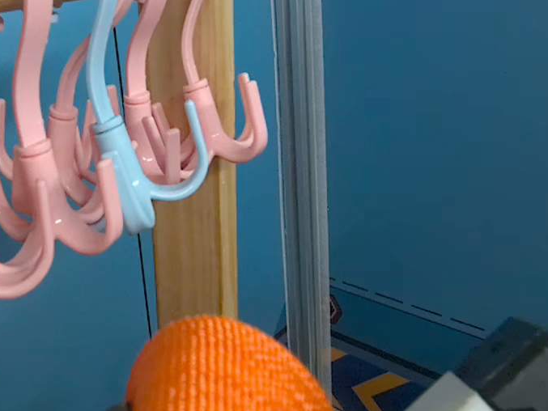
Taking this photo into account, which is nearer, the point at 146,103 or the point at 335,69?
the point at 146,103

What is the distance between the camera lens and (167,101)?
0.824 feet

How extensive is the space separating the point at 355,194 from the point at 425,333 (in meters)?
0.175

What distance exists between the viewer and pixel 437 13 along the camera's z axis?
605mm

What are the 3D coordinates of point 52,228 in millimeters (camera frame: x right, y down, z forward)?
(-72, 7, 167)

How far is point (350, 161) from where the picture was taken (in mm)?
726

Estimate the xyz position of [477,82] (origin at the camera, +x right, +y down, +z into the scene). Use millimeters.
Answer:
(199, -123, 612)

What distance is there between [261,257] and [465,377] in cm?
56.8

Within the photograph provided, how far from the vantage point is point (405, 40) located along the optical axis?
2.076 ft

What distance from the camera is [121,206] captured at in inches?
7.10

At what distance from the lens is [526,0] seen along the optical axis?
0.561 metres

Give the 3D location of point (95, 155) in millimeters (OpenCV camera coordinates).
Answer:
(-65, -17, 188)

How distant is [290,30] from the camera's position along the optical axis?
66.6cm

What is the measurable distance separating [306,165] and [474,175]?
0.188 m

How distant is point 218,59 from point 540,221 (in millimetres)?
478

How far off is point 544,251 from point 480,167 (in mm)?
96

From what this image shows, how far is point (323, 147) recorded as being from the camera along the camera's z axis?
730mm

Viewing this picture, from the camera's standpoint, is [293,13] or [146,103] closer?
[146,103]

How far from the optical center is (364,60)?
0.667m

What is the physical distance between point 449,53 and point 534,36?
0.246ft
